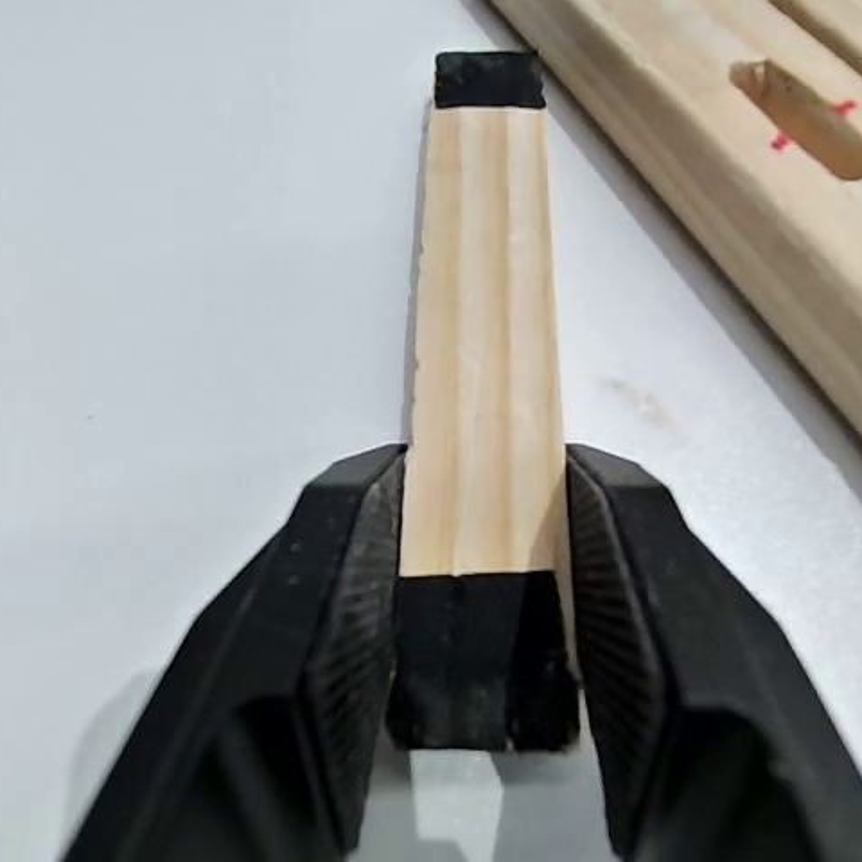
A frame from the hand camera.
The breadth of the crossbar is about 2.8 centimetres.
